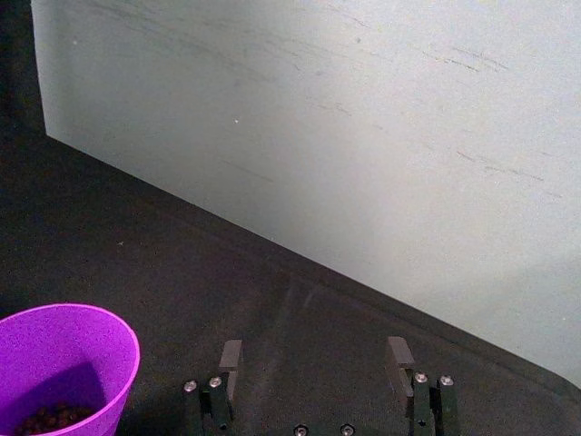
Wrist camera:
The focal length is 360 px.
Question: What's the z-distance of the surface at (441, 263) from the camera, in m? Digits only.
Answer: 0.678

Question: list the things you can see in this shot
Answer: container with small dark pieces, gripper fingers, dark surface, pale panel

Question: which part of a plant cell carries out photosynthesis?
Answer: The chloroplast

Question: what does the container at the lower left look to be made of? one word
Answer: Plastic

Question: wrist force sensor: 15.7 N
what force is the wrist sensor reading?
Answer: 15.7 N

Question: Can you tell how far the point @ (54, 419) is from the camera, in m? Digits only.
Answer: 0.184

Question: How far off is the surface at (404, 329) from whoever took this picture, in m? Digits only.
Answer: 0.368

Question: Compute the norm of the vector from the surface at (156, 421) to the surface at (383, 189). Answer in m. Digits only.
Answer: 0.539

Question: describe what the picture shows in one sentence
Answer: A robot gripper is over a dark surface with a purple cup holding small dark pieces at the lower left and a scuffed light grey panel behind.

